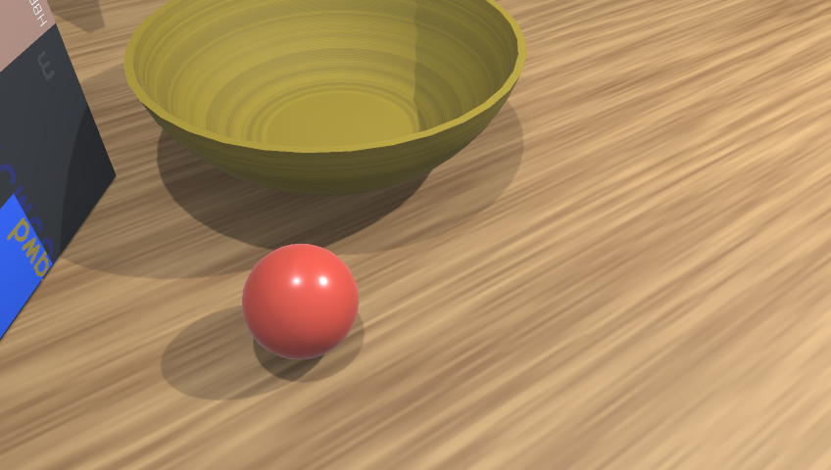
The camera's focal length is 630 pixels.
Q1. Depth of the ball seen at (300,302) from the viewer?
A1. 171 mm

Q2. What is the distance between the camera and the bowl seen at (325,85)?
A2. 299 mm

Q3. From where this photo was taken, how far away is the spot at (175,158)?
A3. 264 mm

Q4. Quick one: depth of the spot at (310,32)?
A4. 303 mm

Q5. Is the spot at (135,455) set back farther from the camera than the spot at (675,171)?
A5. no

